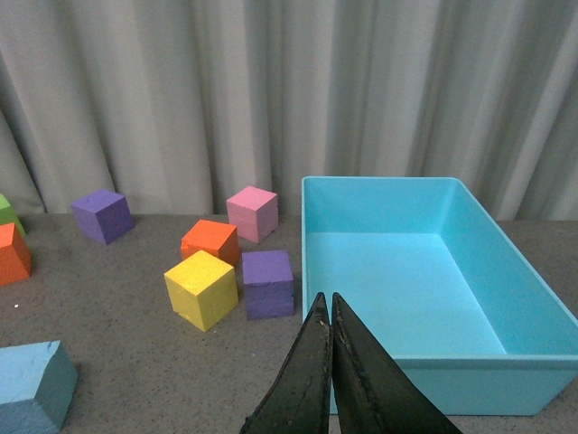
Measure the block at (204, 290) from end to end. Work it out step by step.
Actual size ≈ 8.4 cm
Opposite edges: (181, 261), (225, 315)
Size in pixels = √((225 − 181)² + (315 − 261)²) = 70 px
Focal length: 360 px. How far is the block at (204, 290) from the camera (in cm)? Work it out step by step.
Distance = focal length × actual size ÷ size in pixels = 360 × 8.4 ÷ 70 = 43.2 cm
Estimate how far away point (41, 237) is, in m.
0.600
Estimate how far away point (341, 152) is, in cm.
63.1
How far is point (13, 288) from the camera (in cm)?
49.4
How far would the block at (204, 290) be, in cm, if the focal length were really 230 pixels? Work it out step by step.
Distance = focal length × actual size ÷ size in pixels = 230 × 8.4 ÷ 70 = 27.6 cm
